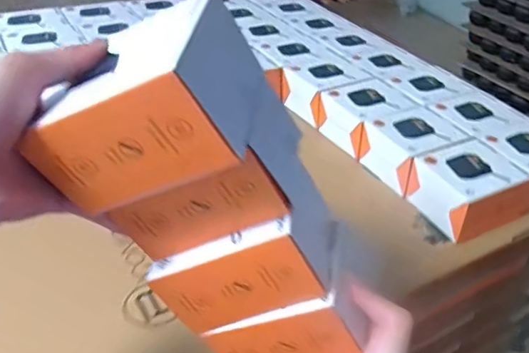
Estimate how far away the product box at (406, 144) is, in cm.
70.9
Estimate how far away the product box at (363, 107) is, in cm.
76.6
